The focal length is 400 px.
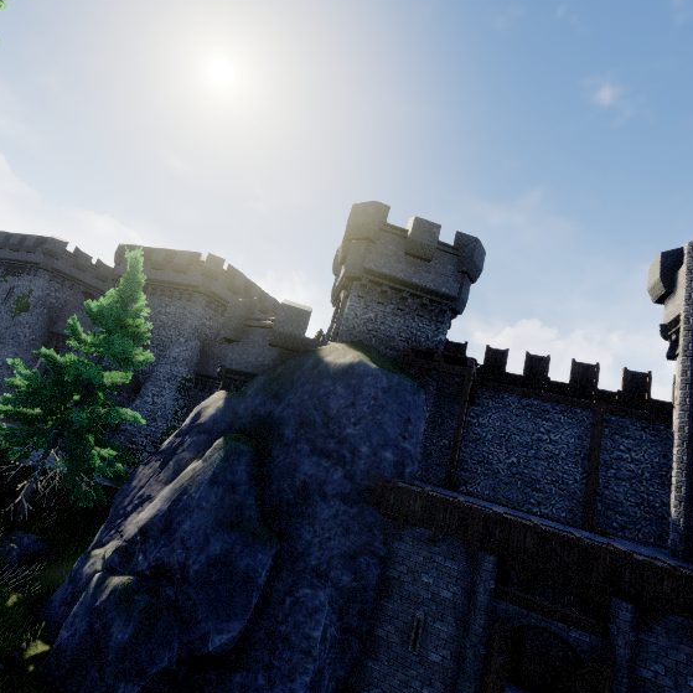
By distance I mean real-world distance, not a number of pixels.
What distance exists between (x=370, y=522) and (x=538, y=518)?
228 inches

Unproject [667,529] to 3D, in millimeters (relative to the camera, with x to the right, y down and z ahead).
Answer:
(12213, 6932, 15236)

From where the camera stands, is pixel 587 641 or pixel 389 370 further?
pixel 389 370

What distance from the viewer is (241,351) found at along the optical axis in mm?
18370

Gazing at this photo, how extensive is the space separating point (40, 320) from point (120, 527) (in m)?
35.6

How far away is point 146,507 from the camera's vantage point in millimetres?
12778

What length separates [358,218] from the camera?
18.2m

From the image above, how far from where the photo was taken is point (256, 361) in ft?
57.7

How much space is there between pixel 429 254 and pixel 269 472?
1185 cm

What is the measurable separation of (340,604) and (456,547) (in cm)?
350

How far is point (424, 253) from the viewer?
1834cm

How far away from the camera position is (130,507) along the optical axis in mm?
13348

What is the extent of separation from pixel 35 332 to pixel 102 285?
8.26 meters

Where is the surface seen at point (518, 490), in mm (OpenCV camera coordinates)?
(7402, 6119, 17201)

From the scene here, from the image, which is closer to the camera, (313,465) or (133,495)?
(313,465)

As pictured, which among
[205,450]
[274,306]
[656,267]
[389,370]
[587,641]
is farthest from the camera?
[274,306]

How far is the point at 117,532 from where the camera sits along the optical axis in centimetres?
1262

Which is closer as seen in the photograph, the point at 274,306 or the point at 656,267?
the point at 656,267

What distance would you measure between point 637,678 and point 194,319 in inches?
1200

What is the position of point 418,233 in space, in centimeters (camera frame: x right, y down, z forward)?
(337, -530, 1824)

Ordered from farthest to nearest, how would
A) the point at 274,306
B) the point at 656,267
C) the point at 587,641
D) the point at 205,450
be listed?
the point at 274,306
the point at 656,267
the point at 205,450
the point at 587,641

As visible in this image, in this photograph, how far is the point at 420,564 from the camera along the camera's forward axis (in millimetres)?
11365

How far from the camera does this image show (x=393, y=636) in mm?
11117
